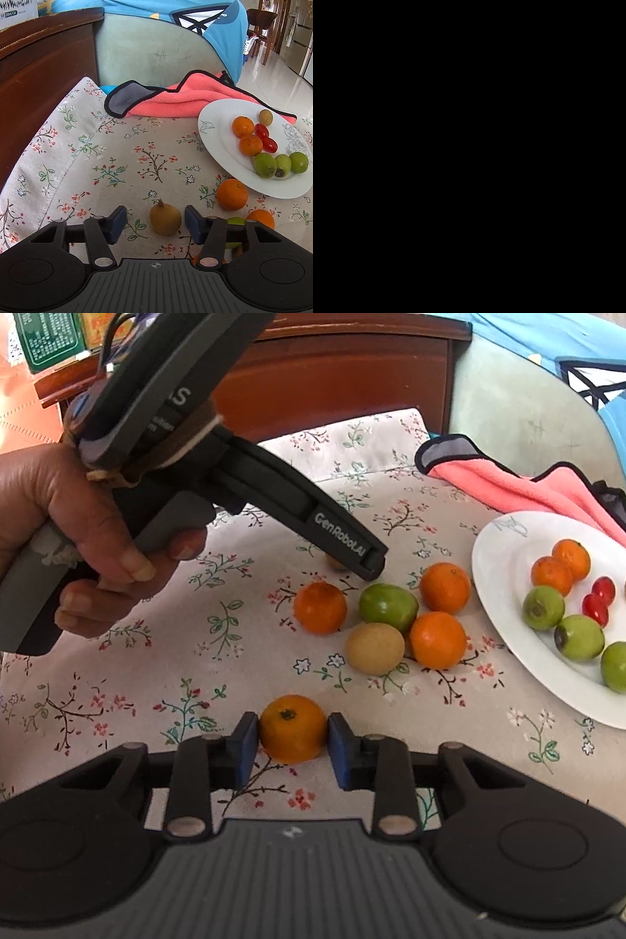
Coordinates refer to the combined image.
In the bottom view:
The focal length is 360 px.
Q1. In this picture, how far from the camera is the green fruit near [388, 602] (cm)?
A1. 18.9cm.

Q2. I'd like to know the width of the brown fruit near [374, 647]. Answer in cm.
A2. 2.9cm.

